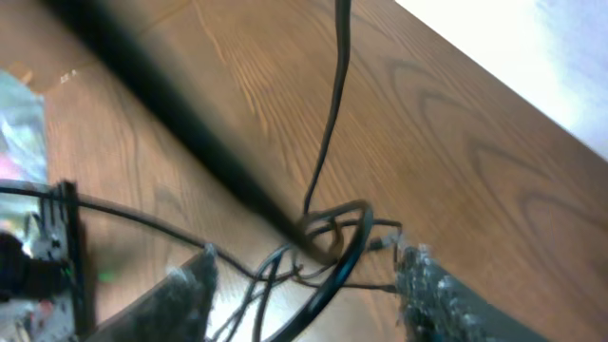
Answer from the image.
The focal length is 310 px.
Prompt: How far off is the spot at (237, 262) from whoever took this picture (mm)? A rough figure will do. Leave out the unit.
Response: 454

Prompt: Not the pixel distance, the real one: how far is the spot at (362, 278) from the spot at (237, 262) (mm)? A rough figure will do. Leave out the unit.
Response: 182

Prompt: The spot at (578, 280) or the spot at (71, 157), which one's closer?
Response: spot at (578, 280)

Prompt: Tell which is farther away: the spot at (362, 278) or the spot at (85, 279).
Response: spot at (85, 279)

Prompt: How far are the spot at (71, 157) and the spot at (563, 249) from each other (mm)? A rough figure will do. Leave out the unit.
Response: 858

Prompt: At what distance from the camera does the spot at (512, 142) appear (mm)? A rough figure will do. Leave out the unit.
Response: 422

